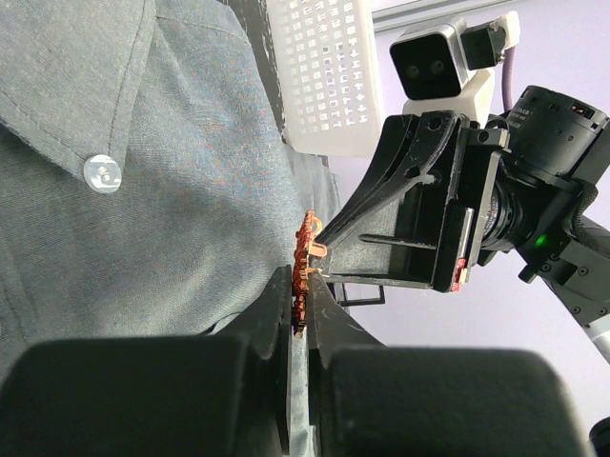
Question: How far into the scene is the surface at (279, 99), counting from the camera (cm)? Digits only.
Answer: 40.5

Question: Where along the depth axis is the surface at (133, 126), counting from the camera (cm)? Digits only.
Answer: 16.1

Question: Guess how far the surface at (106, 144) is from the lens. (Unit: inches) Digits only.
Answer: 4.8

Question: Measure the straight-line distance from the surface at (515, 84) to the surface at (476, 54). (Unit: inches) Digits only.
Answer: 20.7

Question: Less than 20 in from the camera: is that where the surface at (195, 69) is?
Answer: Yep

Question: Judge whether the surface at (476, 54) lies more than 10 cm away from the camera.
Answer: Yep

